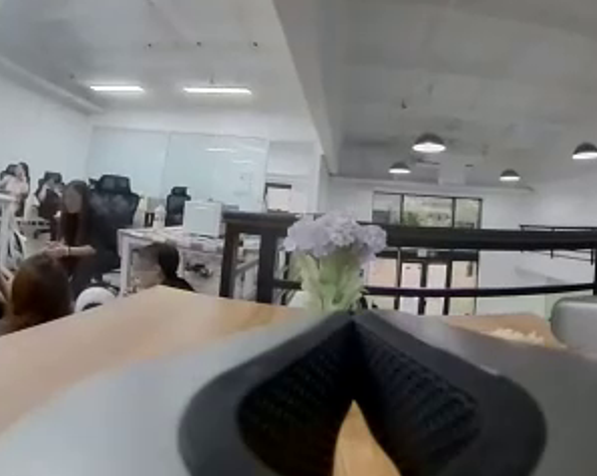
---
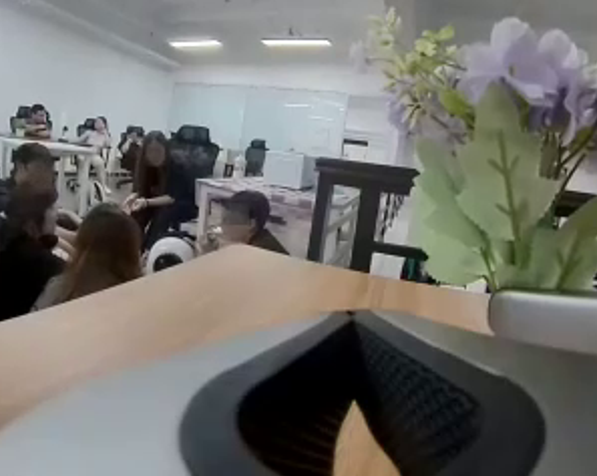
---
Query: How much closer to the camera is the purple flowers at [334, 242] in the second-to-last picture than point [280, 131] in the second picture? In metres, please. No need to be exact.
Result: 4.8 metres.
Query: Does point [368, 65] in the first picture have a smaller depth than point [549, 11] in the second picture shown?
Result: No.
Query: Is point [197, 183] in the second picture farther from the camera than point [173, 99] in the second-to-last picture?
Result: No.
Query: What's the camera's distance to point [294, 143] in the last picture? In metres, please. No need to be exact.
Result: About 5.2 metres.
